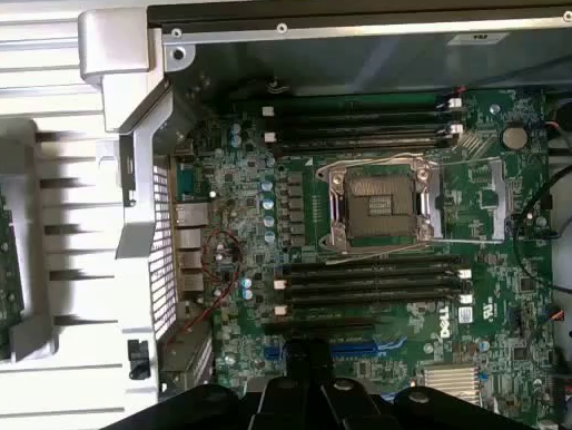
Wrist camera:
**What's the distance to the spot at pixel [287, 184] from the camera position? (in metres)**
0.357 metres.

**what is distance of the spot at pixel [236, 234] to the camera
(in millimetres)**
357 millimetres.

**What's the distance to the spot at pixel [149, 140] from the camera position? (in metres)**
0.223 metres.

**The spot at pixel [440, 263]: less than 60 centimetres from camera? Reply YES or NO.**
YES.

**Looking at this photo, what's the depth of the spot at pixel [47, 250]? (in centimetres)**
37.0 centimetres.

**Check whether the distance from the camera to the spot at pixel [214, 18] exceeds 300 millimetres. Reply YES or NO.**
NO.

